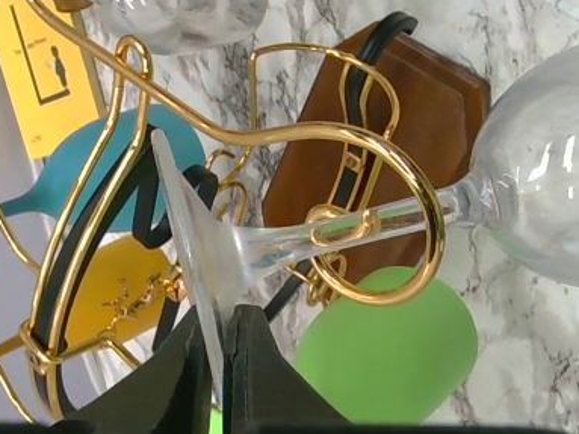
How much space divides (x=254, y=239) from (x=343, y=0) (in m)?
0.34

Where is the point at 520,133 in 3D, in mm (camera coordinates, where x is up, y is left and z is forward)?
(20, -57, 150)

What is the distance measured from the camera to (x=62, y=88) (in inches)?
24.48

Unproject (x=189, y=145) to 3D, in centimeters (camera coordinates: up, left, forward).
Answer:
(4.8, 6.8, 40.4)

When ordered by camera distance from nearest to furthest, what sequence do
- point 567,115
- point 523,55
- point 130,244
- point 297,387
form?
point 297,387
point 567,115
point 130,244
point 523,55

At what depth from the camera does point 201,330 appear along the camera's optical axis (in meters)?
0.12

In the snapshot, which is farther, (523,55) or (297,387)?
(523,55)

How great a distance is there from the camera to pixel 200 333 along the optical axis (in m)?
0.12

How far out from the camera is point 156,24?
31.9 cm

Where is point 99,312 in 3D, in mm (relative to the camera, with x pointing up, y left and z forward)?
(-46, 92, 278)

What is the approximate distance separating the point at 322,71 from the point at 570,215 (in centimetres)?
33.0

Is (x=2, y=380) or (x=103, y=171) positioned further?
(x=2, y=380)

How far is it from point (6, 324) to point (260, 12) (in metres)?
0.53

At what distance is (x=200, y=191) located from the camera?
0.898 ft

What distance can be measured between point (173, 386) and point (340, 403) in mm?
197

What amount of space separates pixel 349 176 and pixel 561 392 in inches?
8.54

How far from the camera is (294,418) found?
79 mm

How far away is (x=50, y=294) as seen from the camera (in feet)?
0.78

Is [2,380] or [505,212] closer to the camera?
[505,212]

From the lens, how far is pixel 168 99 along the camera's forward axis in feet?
0.67

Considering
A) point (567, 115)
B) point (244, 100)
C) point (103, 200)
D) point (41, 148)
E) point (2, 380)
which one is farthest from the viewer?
point (41, 148)

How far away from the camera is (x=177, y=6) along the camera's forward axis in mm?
321

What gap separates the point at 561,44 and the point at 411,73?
0.09 metres
